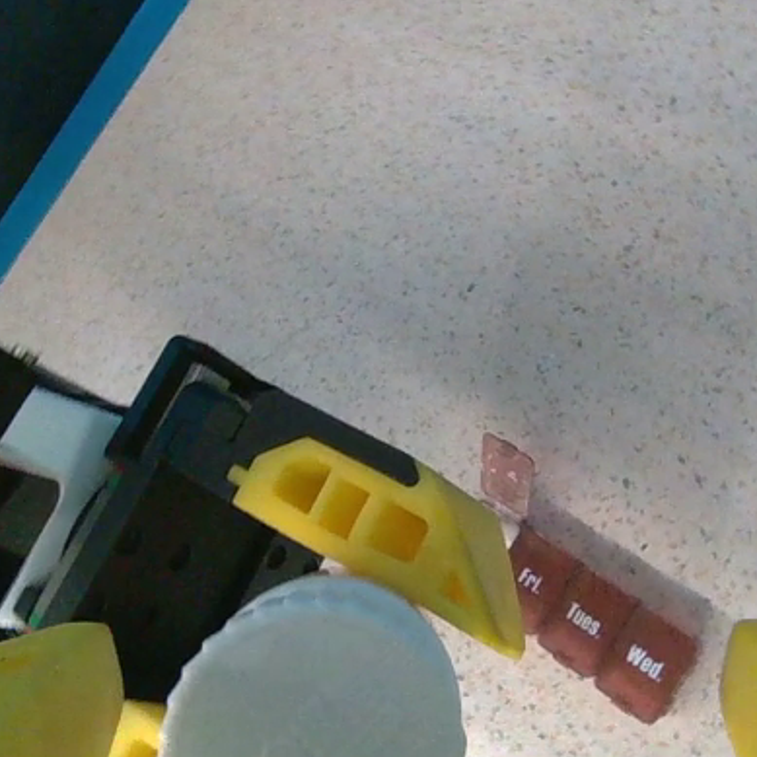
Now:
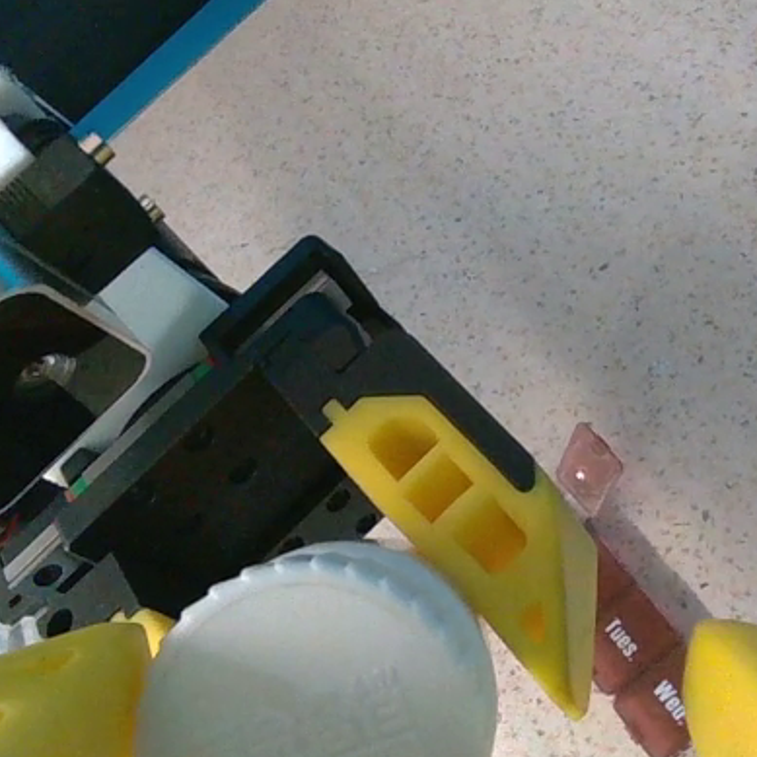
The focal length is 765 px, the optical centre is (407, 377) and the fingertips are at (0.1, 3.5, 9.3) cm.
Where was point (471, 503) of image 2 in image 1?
[373, 510]
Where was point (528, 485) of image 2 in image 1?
[414, 479]
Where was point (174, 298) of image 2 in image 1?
[74, 428]
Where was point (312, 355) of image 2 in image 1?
[204, 434]
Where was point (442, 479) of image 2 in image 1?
[344, 499]
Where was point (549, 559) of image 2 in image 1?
[450, 532]
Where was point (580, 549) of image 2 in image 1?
[480, 519]
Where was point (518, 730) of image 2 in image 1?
[521, 740]
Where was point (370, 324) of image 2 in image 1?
[250, 394]
